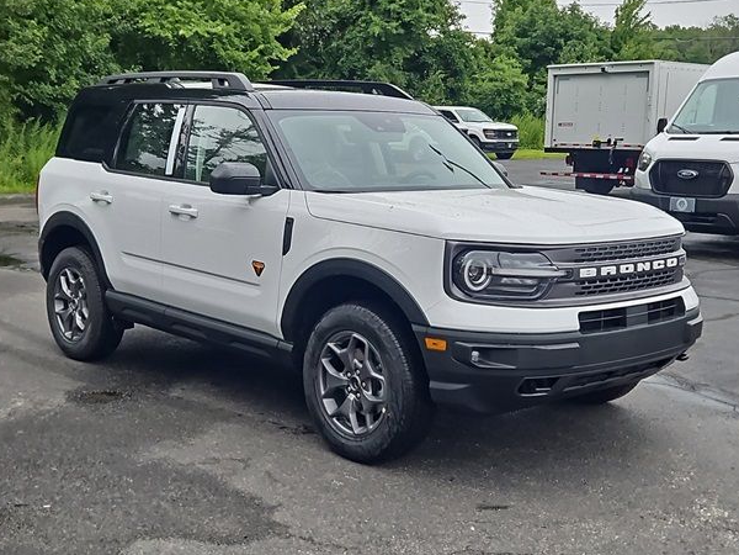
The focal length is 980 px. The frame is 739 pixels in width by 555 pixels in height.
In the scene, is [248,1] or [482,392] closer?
[482,392]

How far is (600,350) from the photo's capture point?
4.43 meters

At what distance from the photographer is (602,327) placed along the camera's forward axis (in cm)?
452

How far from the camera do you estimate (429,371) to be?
14.7 ft

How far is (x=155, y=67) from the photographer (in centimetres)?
2623

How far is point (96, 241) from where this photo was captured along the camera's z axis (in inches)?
256

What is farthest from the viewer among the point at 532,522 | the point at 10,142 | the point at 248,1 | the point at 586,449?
the point at 248,1

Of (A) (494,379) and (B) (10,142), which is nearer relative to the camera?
(A) (494,379)

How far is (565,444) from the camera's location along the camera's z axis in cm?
521

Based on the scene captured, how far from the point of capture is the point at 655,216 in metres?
5.10

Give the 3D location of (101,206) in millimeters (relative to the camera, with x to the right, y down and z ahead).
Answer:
(-1755, -464, 6442)

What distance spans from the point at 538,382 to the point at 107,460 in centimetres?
213

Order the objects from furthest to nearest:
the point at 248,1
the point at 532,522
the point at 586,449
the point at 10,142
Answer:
the point at 248,1
the point at 10,142
the point at 586,449
the point at 532,522

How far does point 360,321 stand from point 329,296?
1.45 ft

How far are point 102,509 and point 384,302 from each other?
5.29 feet

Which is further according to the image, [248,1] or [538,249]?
[248,1]

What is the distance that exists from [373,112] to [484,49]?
38.4 metres

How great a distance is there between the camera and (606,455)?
16.6 ft

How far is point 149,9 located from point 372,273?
22.1 m

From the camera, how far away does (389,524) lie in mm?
4126

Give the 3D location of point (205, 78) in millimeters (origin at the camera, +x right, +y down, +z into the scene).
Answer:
(-1006, -1217, 6025)

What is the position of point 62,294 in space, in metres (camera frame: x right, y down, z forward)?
(-2.14, 0.12, 6.83)

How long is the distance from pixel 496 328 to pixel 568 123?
16152 mm
